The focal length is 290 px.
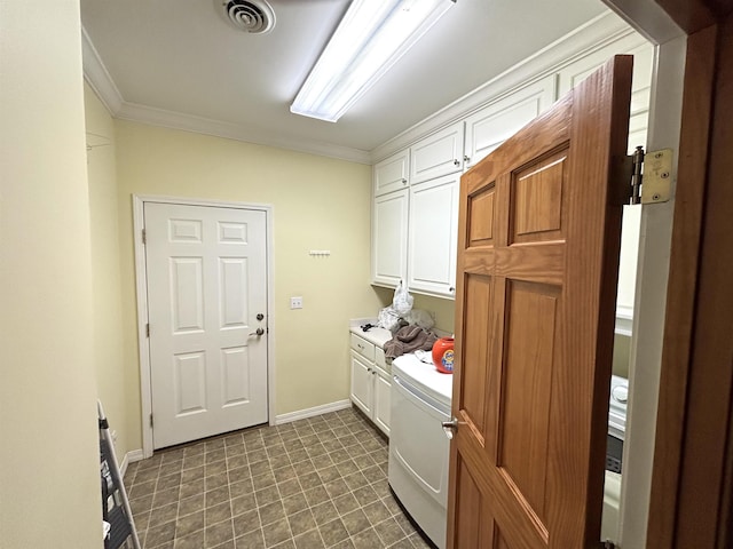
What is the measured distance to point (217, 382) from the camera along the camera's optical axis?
2490mm

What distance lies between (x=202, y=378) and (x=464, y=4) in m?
2.92

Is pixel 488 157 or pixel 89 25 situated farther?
pixel 89 25

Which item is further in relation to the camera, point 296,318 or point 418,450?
point 296,318

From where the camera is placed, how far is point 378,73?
5.11 ft

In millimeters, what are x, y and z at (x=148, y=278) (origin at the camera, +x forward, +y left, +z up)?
(2223, 1659, -30)

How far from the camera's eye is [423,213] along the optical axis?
2266 mm

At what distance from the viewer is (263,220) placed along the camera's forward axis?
2561mm

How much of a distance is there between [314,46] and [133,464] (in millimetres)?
3042

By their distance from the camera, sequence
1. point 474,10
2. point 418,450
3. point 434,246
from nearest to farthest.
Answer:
point 474,10, point 418,450, point 434,246

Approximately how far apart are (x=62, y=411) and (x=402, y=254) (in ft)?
7.17

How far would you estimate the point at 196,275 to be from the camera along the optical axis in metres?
2.37

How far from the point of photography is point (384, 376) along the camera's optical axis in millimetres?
2383

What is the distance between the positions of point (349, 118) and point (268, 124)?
67 cm

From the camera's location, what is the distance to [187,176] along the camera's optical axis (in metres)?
2.28

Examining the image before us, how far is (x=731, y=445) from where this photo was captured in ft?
1.40

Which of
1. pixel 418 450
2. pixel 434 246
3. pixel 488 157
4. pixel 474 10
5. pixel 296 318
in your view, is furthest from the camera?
pixel 296 318

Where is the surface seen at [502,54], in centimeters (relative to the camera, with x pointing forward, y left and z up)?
(145, -67, 109)

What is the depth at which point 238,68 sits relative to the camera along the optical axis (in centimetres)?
163

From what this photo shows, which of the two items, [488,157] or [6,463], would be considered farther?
[488,157]

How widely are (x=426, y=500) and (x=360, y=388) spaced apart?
128 cm

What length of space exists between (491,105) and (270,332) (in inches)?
94.5

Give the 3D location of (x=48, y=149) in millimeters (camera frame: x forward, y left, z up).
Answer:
(560, 608, 240)
